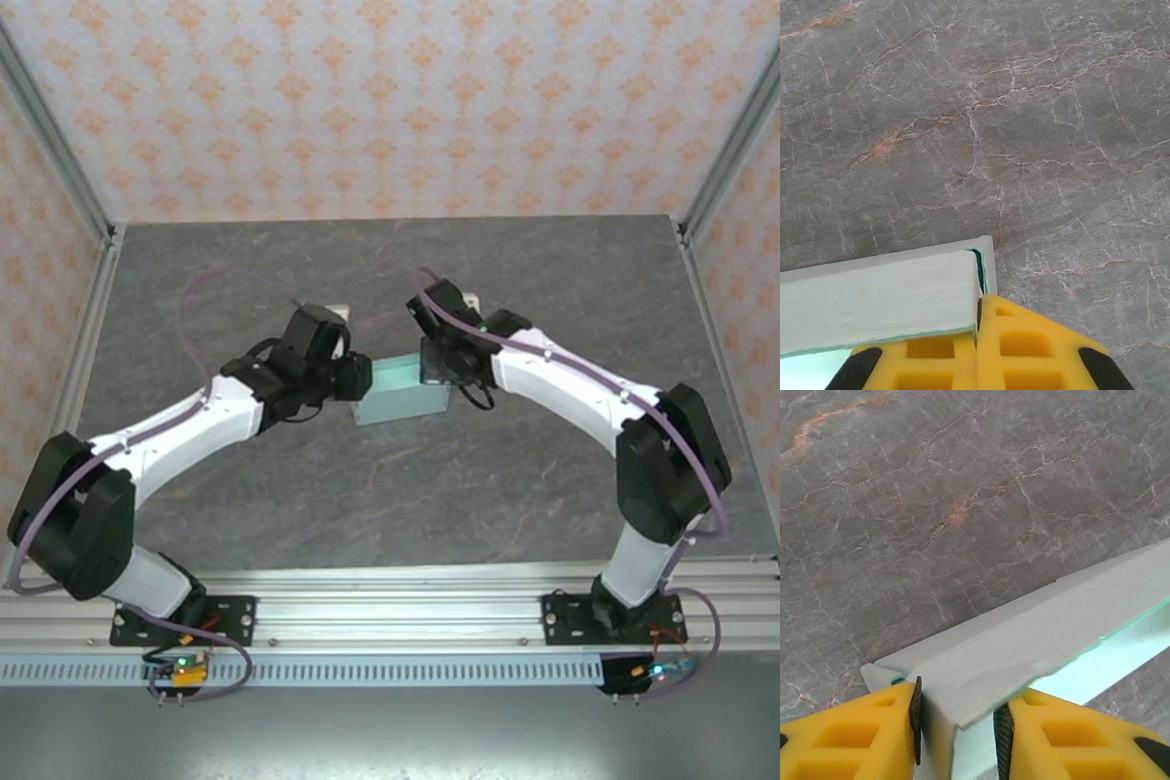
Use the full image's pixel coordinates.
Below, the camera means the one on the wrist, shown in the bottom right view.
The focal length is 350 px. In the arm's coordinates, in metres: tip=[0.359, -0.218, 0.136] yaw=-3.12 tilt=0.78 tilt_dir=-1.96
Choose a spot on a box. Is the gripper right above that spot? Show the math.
Box: at (1073, 615)
Spot straight below the gripper: (959, 700)
Offset right in the image: about 0.043 m
Offset up in the image: about 0.024 m
Image right, in the arm's axes = (cos(yaw), sin(yaw)) = (cos(-3.12), sin(-3.12)) = (-1.000, -0.022)
Image up, in the arm's axes = (-sin(yaw), cos(yaw)) = (0.022, -1.000)
Move = offset right * image right + offset up * image up = 0.043 * (-1.000, -0.022) + 0.024 * (0.022, -1.000) = (-0.042, -0.025) m
Goal = tip + move = (0.359, -0.218) + (-0.042, -0.025) = (0.317, -0.243) m
Distance to move = sqrt((-0.042)^2 + (-0.025)^2) = 0.049 m
Lined up (within 0.02 m)? 0.049 >= 0.02, so no
